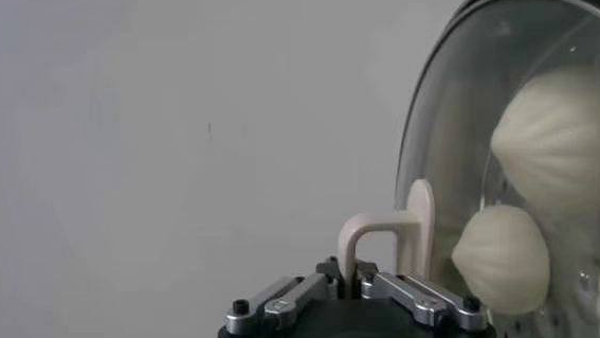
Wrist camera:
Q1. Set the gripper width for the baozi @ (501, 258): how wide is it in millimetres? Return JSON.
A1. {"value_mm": 64}

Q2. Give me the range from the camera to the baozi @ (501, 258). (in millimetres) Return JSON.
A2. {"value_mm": 241}

